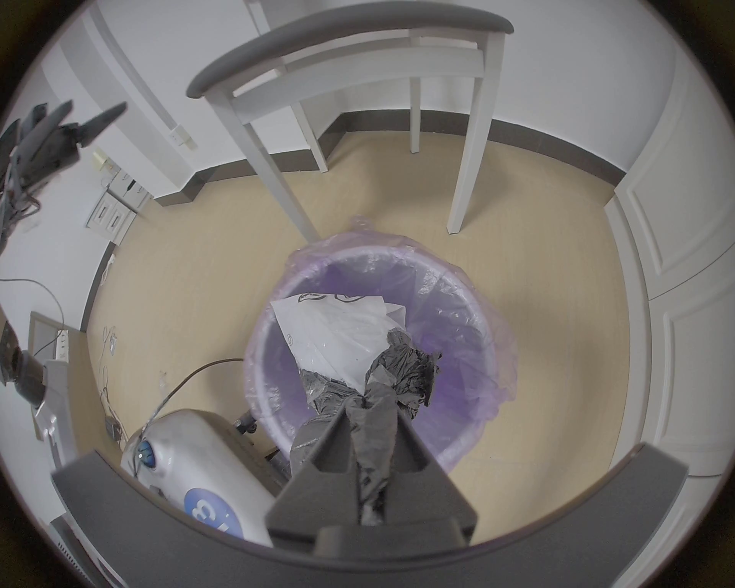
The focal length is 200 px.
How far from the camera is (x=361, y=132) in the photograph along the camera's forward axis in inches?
27.37

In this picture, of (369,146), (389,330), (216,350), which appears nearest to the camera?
(389,330)

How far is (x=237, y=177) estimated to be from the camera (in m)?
0.768

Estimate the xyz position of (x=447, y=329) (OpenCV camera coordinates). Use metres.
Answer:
(0.080, 0.034, 0.189)

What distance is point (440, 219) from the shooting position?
48.1cm

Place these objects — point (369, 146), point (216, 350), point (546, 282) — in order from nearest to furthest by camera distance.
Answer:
1. point (546, 282)
2. point (216, 350)
3. point (369, 146)

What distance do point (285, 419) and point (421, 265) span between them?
19.9cm

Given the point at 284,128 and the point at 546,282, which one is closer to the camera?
the point at 546,282

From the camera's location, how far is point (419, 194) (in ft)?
1.708

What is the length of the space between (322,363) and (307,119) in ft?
2.178

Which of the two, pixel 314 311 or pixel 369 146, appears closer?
pixel 314 311

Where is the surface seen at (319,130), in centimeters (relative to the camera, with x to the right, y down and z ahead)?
(-16.6, -56.4, 55.4)

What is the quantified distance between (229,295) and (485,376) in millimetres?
645

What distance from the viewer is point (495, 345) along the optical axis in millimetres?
151

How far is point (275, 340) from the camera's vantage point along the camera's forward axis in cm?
19.8

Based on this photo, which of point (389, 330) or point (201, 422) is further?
point (201, 422)

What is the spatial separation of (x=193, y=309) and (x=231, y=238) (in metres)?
0.283

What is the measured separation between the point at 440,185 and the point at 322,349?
0.595m

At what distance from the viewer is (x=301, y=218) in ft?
1.190

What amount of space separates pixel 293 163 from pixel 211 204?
48.4 cm

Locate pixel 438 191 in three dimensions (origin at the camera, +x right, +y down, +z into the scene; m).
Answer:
(0.203, -0.294, 0.513)

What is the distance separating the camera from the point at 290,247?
1.764 ft

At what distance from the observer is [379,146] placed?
2.085ft
